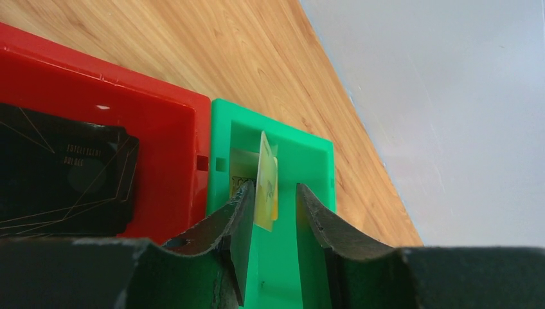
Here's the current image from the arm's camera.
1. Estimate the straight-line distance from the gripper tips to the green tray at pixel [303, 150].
It measures 6.8 cm.
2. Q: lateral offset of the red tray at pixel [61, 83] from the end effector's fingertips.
For the red tray at pixel [61, 83]: 8.1 cm to the left.
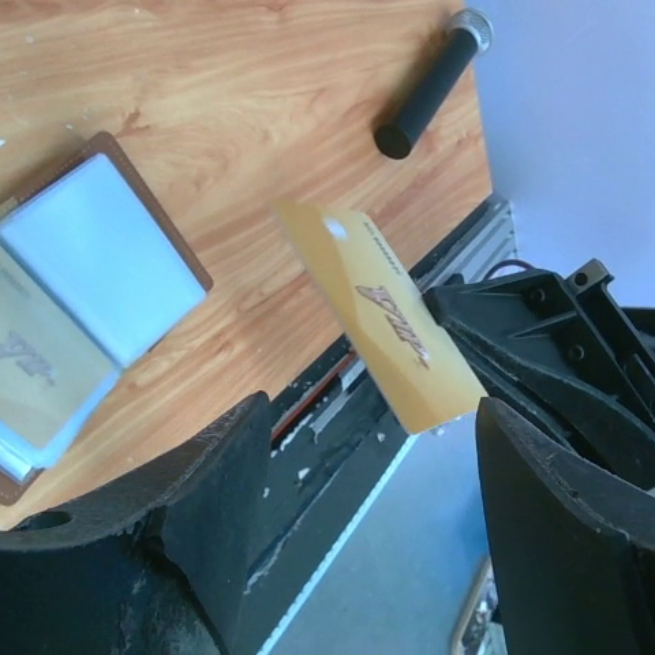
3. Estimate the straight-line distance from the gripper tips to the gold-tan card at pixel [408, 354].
It measures 3.5 cm.
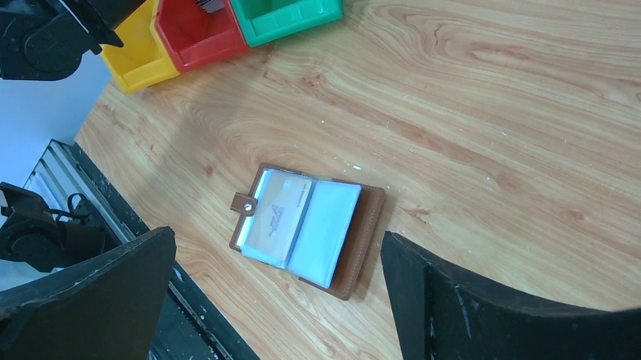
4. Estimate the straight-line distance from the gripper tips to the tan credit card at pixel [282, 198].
It measures 22.1 cm.
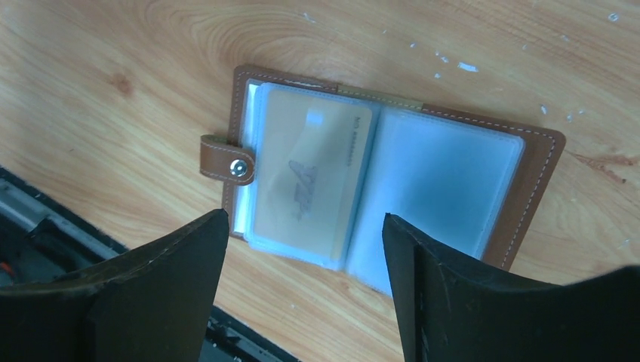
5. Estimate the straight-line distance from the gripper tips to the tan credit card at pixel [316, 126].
It measures 4.7 cm.
